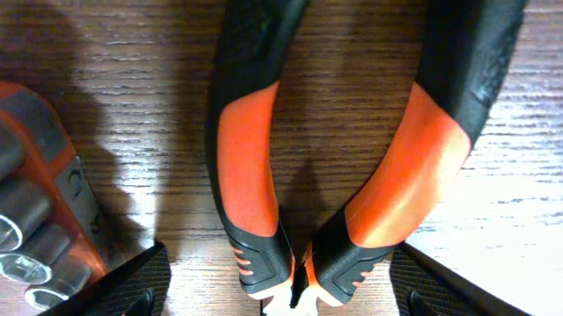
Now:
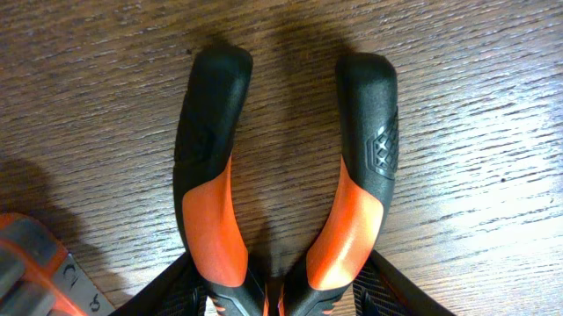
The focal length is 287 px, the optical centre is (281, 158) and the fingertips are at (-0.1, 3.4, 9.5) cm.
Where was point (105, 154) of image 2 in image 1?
[169, 28]
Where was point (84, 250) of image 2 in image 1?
[97, 156]
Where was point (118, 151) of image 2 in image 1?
[187, 29]
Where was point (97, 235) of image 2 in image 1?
[120, 140]
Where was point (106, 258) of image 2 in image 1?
[122, 172]
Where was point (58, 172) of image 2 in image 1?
[96, 38]
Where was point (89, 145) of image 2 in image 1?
[151, 8]
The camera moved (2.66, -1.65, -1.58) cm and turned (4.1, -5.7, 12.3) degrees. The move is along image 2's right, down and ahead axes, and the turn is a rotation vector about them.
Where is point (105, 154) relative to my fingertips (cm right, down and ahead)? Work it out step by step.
Match in image 1: (169, 28)
Lens distortion: small
Corrected for the turn = (169, 28) rotated by (-4.1, 5.7, -12.3) degrees = (182, 78)
Shift in x = 182 - 105 = 77 px
Pixels from centre = 182 - 281 = -99 px
Depth = (focal length * move right - pixels from centre * move ahead) / shift = (287 * 2.66 - (-99) * (-1.58)) / 77 = (763.42 - 156.42) / 77 = 607 / 77 = 7.9 cm
Right of the camera = (x - centre x) * depth / focal length = (105 - 281) * 7.9 / 287 = -4.8 cm
Down from the camera = (y - centre y) * depth / focal length = (154 - 158) * 7.9 / 287 = -0.1 cm
Offset = (right, down, depth) - fingertips = (-4.8, -0.1, 7.9) - (-0.1, 3.4, 9.5) = (-4.7, -3.5, -1.6) cm
Between the fingers? no
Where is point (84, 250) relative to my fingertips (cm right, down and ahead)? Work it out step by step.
Match in image 1: (97, 156)
Lens distortion: small
Corrected for the turn = (97, 156) rotated by (-4.1, 5.7, -12.3) degrees = (139, 210)
Shift in x = 139 - 84 = 55 px
Pixels from centre = 139 - 281 = -142 px
Depth = (focal length * move right - pixels from centre * move ahead) / shift = (287 * 2.66 - (-142) * (-1.58)) / 55 = (763.42 - 224.36) / 55 = 539.06 / 55 = 9.8 cm
Right of the camera ~ -6.9 cm
Down from the camera ~ 3.2 cm
Offset = (right, down, depth) - fingertips = (-6.9, 3.2, 9.8) - (-0.1, 3.4, 9.5) = (-6.8, -0.2, 0.3) cm
Between the fingers? no
